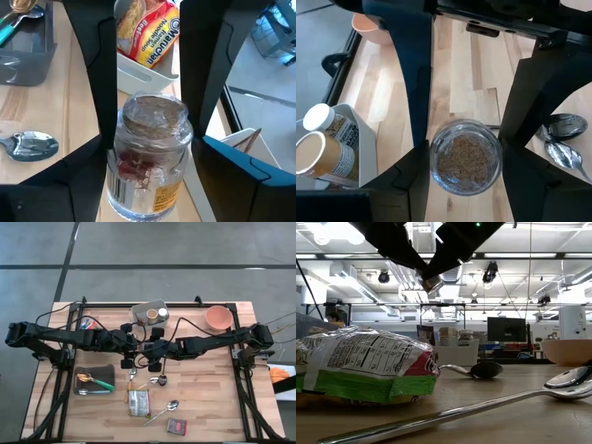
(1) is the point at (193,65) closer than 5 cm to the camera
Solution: no
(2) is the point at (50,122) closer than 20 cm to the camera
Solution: no
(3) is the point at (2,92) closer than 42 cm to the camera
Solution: yes
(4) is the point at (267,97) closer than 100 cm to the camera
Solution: no
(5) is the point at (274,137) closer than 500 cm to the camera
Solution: yes
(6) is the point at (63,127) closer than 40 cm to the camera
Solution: yes
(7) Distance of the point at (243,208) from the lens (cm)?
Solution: approximately 7.1 cm
